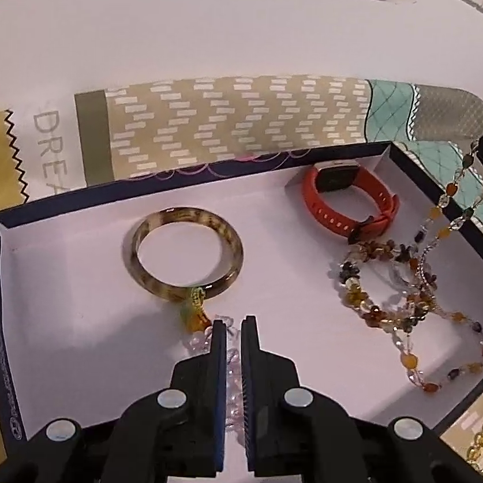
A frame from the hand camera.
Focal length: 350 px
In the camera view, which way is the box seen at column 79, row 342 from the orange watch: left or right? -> left
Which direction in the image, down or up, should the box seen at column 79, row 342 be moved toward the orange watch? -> up
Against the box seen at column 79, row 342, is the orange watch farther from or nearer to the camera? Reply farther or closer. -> farther
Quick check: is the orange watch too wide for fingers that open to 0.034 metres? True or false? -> true
